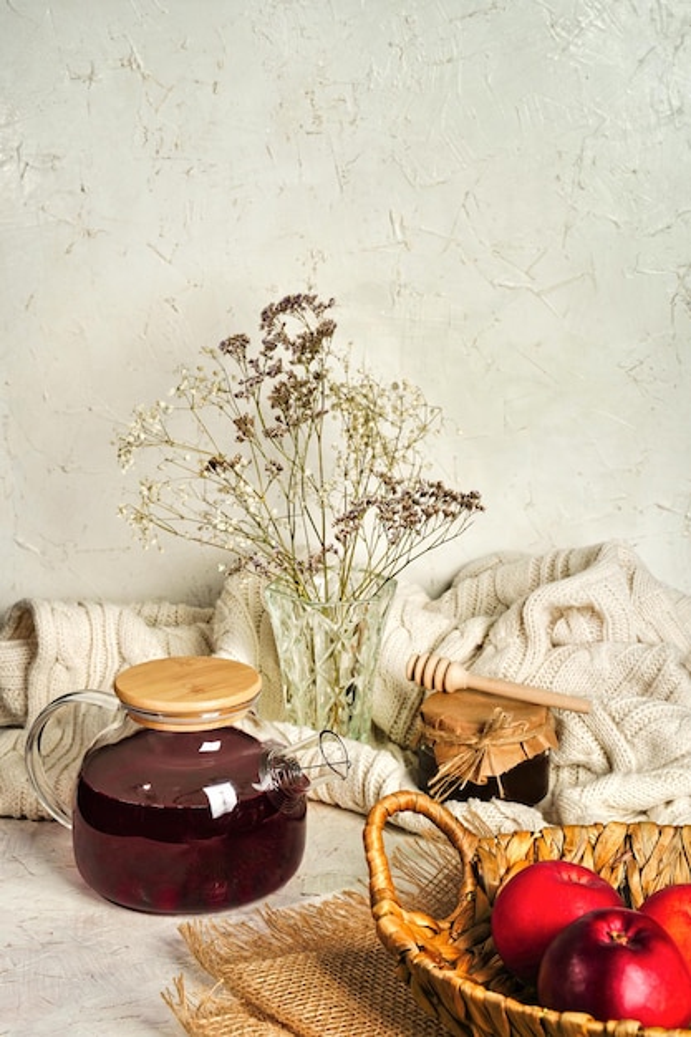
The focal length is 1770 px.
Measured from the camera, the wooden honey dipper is 129 cm away.
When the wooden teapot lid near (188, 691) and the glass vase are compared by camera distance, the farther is the glass vase.
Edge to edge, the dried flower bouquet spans 29 cm.
